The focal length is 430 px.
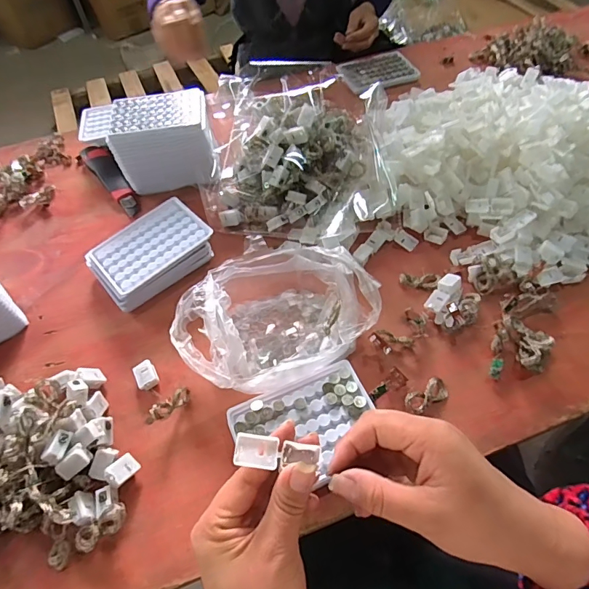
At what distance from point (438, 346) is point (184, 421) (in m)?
0.28

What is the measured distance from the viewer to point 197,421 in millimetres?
426

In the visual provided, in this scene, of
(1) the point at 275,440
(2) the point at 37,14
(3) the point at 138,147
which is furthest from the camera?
(2) the point at 37,14

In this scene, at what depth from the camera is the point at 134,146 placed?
571mm

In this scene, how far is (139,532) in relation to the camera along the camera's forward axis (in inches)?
14.60

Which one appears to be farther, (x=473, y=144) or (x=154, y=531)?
(x=473, y=144)

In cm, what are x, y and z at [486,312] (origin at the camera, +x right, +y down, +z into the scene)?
(21.7, 2.0, 48.2)

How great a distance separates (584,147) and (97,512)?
67.5 centimetres

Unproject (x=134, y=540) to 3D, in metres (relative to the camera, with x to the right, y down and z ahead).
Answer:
(-0.138, 0.213, 0.367)

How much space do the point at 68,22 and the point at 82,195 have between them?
2.06 meters

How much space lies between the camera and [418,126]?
598 mm

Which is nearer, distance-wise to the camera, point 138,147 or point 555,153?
point 555,153

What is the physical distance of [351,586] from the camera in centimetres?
46.5

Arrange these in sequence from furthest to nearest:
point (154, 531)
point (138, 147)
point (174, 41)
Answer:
point (174, 41)
point (138, 147)
point (154, 531)

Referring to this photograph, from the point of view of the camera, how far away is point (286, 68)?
53.0cm

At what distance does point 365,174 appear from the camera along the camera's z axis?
56.1cm

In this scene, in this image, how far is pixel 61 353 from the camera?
1.588ft

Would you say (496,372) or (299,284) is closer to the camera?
(496,372)

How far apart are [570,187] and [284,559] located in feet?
1.70

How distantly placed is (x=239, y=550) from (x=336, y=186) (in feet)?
1.42

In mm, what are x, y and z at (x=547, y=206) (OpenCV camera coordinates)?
(302, -105, 509)

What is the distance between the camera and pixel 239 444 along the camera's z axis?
26.9cm

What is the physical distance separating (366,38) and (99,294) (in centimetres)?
71.1
